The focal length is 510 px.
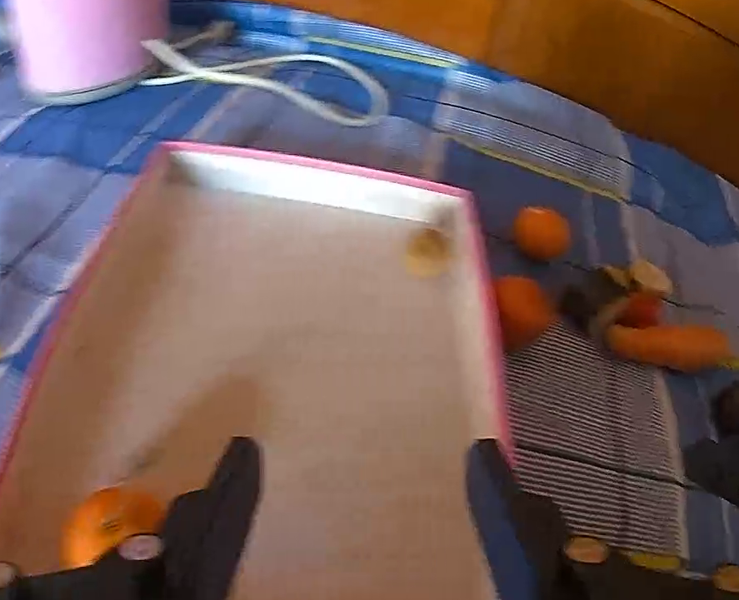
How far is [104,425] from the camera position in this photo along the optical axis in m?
0.19

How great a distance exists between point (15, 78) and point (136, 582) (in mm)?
539

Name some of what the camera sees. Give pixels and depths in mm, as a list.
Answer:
- tray (450,318): 268 mm

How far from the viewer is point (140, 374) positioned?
21.1 centimetres

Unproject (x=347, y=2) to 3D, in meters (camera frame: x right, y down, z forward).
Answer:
(-0.022, -0.313, 0.473)

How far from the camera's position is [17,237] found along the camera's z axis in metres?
0.26

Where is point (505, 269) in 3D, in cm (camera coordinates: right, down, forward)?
(8.5, -2.0, 31.4)

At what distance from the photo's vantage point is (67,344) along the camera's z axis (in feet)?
0.65

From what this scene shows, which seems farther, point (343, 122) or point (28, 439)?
point (343, 122)

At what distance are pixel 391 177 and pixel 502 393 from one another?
15.3 centimetres

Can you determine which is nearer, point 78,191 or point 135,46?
point 78,191

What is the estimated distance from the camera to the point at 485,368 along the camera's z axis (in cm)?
22.0

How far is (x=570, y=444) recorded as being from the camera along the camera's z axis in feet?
0.76

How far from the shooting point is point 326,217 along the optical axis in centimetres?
30.4

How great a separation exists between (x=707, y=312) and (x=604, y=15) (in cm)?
31.9

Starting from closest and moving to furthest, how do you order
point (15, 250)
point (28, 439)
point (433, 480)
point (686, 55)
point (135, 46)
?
point (28, 439)
point (433, 480)
point (15, 250)
point (135, 46)
point (686, 55)

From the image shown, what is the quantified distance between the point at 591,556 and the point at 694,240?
0.42 meters

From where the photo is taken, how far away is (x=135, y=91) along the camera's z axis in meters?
0.39
